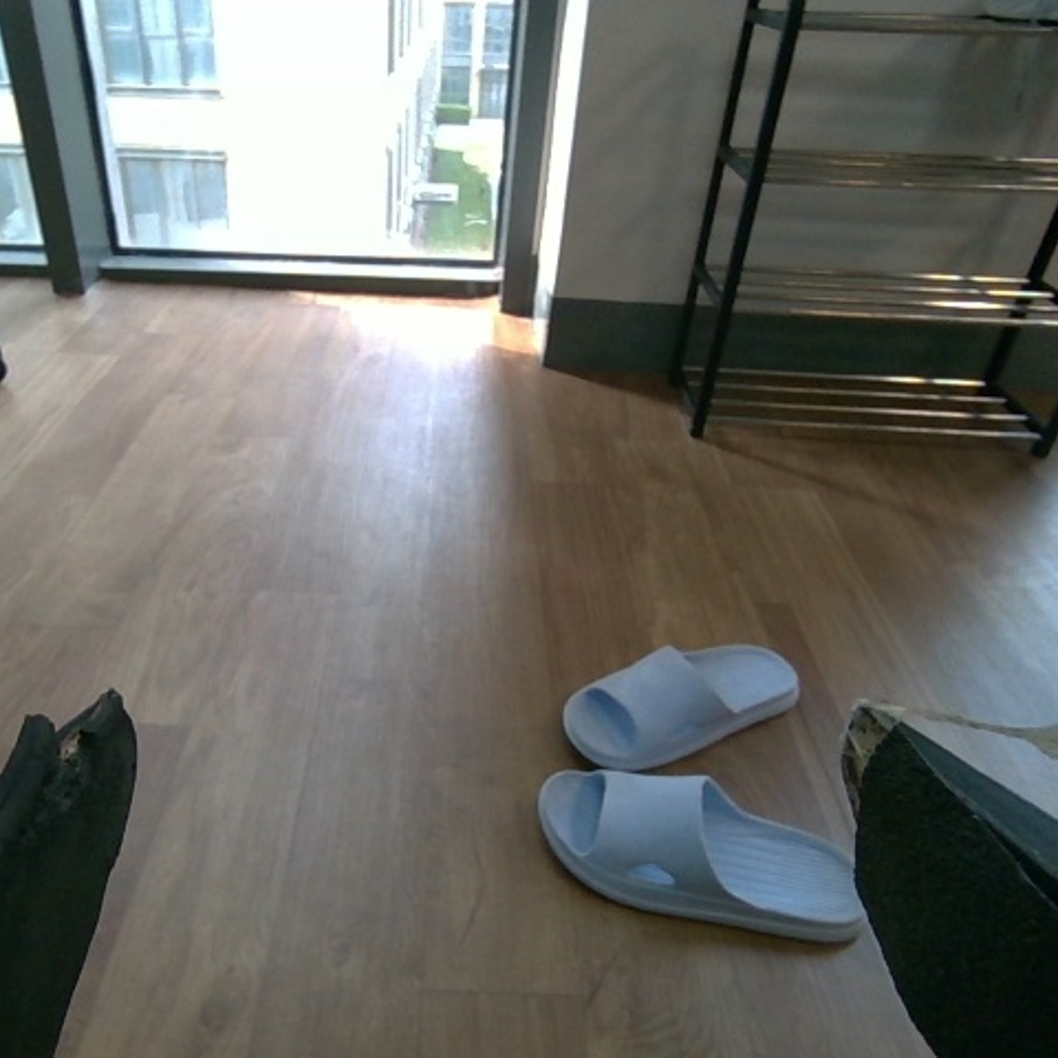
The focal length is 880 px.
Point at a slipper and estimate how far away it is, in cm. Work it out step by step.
Pixel: (662, 843)
Edge pixels: (690, 918), (716, 784)
Size in the image = √((716 − 690)² + (918 − 784)²) = 136 px
Real size ≈ 10.3 cm
Depth = focal length × real size / size in the image = 880 × 10.3 / 136 = 66.6 cm
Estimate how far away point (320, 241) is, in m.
1.877
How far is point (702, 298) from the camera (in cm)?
134.7
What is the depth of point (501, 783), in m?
0.724
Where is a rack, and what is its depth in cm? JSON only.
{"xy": [1015, 307], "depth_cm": 125.8}
